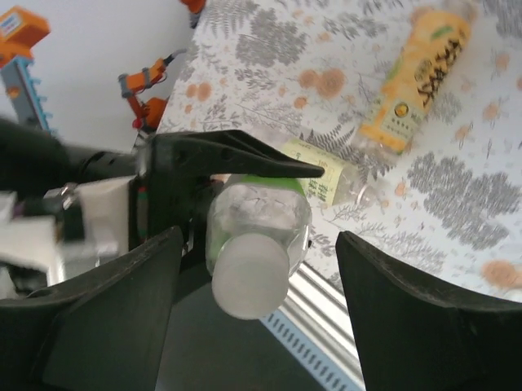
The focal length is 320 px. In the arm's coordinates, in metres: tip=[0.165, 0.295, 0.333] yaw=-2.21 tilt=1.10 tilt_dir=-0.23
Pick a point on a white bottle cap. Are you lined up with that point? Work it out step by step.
White bottle cap: pixel (249, 273)
Spot straight below the gripper: (258, 235)
Error right in the picture ≈ 0.008 m (measured parallel to the ground, though from here the point appears left of the landing spot)
Error up in the picture ≈ -0.014 m
Picture right, in the arm's axes = (cos(yaw), sin(yaw)) = (cos(-2.21), sin(-2.21)) = (-0.597, -0.803)
Picture up, in the arm's axes = (-sin(yaw), cos(yaw)) = (0.803, -0.597)
Move = error right × picture right + error up × picture up = 0.008 × (-0.597, -0.803) + (-0.014) × (0.803, -0.597) = (-0.016, 0.002) m
Goal = tip + move = (0.165, 0.295) + (-0.016, 0.002) = (0.149, 0.297) m
Distance to move = √((-0.016)² + 0.002²) = 0.016 m
Lined up (within 0.02 m)? 0.016 < 0.02, so yes
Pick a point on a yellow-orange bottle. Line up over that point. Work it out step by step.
Yellow-orange bottle: pixel (416, 77)
Spot straight below the gripper: (258, 235)
Error right in the picture ≈ 0.019 m
Error up in the picture ≈ 0.171 m
Picture right, in the arm's axes = (cos(yaw), sin(yaw)) = (cos(-2.21), sin(-2.21)) = (-0.597, -0.803)
Picture up, in the arm's axes = (-sin(yaw), cos(yaw)) = (0.803, -0.597)
Move = error right × picture right + error up × picture up = 0.019 × (-0.597, -0.803) + 0.171 × (0.803, -0.597) = (0.126, -0.117) m
Goal = tip + move = (0.165, 0.295) + (0.126, -0.117) = (0.291, 0.178) m
Distance to move = √(0.126² + (-0.117)²) = 0.172 m
Lined up before the move (within 0.02 m)? 0.172 ≥ 0.02, so no
